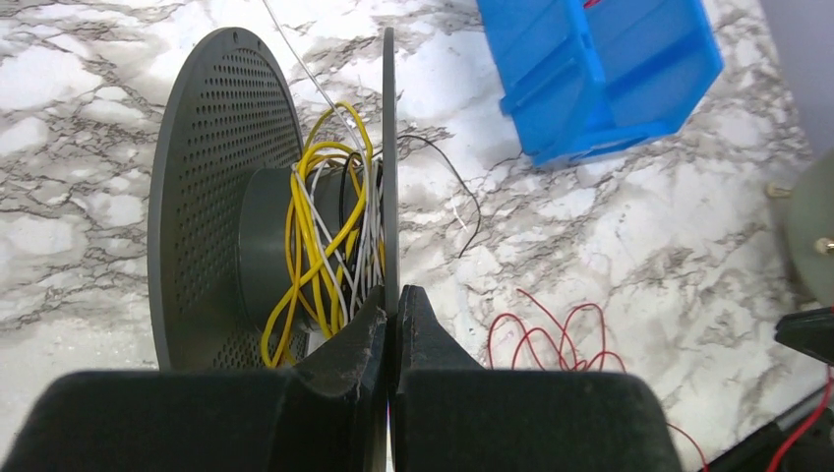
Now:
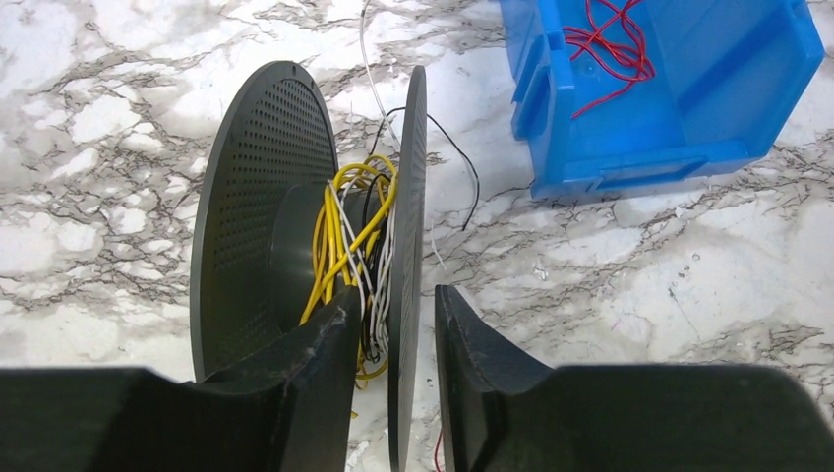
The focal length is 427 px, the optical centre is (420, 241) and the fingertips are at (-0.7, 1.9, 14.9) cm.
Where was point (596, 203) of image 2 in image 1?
[565, 169]
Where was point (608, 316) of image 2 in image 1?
[583, 256]
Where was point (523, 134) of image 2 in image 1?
[513, 111]
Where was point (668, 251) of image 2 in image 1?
[612, 203]
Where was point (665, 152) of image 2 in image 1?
[622, 130]
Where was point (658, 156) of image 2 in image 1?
[619, 133]
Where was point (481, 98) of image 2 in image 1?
[471, 78]
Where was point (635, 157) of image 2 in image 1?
[606, 134]
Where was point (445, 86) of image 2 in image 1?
[441, 64]
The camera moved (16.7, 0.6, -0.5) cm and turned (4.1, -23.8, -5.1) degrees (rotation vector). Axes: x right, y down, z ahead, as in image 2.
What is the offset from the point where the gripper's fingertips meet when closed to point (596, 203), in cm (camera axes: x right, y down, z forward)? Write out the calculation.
Same point in image 1: (565, 169)
Lens distortion: small
Corrected for the turn = (565, 169) rotated by (-4.1, 23.8, 5.1) degrees = (816, 211)
Shift in x = 816 − 596 = 220 px
Pixels from centre = 816 − 420 = 396 px
Depth = (focal length × move right − pixels from centre × move ahead) / shift = (427 × 16.7 − 396 × (-0.5)) / 220 = (7130.9 − (-198)) / 220 = 7328.9 / 220 = 33.3 cm
Right of the camera = (x − centre x) × depth / focal length = (596 − 420) × 33.3 / 427 = 13.7 cm
Down from the camera = (y − centre y) × depth / focal length = (203 − 241) × 33.3 / 427 = -3.0 cm
Offset = (right, down, depth) − fingertips = (13.7, -3.0, 33.3) − (-0.7, 1.9, 14.9) = (14.4, -4.9, 18.4) cm
Would closing now pinch that exact spot? no
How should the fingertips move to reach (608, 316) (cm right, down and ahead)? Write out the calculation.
Same point in image 1: (583, 256)
Lens distortion: small
Corrected for the turn = (583, 256) rotated by (-4.1, 23.8, 5.1) degrees = (840, 326)
Shift in x = 840 − 608 = 232 px
Pixels from centre = 840 − 420 = 420 px
Depth = (focal length × move right − pixels from centre × move ahead) / shift = (427 × 16.7 − 420 × (-0.5)) / 232 = (7130.9 − (-210)) / 232 = 7340.9 / 232 = 31.6 cm
Right of the camera = (x − centre x) × depth / focal length = (608 − 420) × 31.6 / 427 = 13.9 cm
Down from the camera = (y − centre y) × depth / focal length = (316 − 241) × 31.6 / 427 = 5.6 cm
Offset = (right, down, depth) − fingertips = (13.9, 5.6, 31.6) − (-0.7, 1.9, 14.9) = (14.6, 3.7, 16.7) cm
Would closing now pinch that exact spot? no
